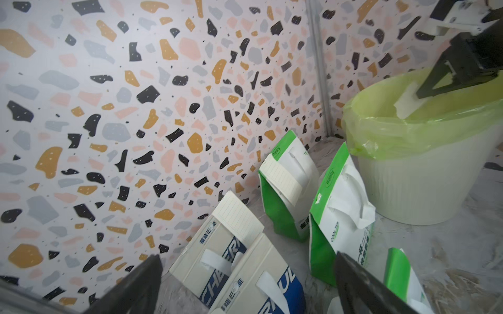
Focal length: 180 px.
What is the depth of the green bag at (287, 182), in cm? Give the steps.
True size: about 29.7 cm
Edges: (278, 233), (296, 136)
Size in pixels = sqrt((296 - 278)^2 + (233 - 136)^2) = 99 px
Depth = focal length * true size / size in pixels = 180 * 29.7 / 99 = 54.0 cm
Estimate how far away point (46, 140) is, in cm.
40.8
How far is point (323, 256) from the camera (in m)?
0.370
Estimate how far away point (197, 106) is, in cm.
57.0
